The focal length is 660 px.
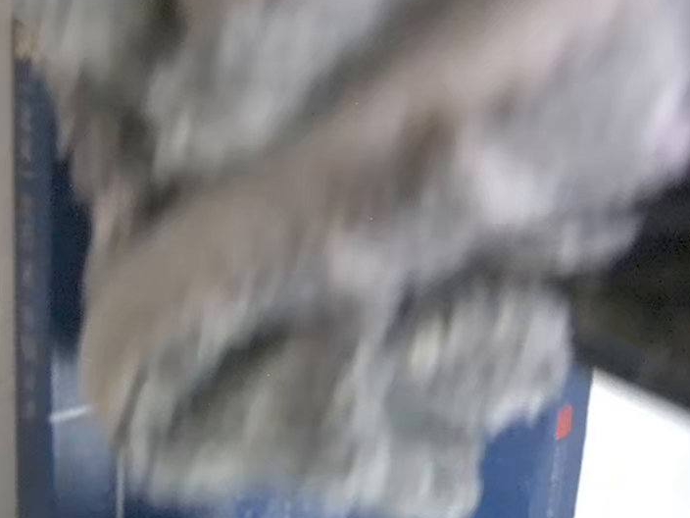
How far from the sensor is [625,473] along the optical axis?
0.746 feet

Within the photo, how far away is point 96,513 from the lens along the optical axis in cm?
8.0

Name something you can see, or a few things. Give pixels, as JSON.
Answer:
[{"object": "cloth", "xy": [363, 100]}]

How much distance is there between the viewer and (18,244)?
6.7 centimetres

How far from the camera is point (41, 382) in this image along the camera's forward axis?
0.071 m
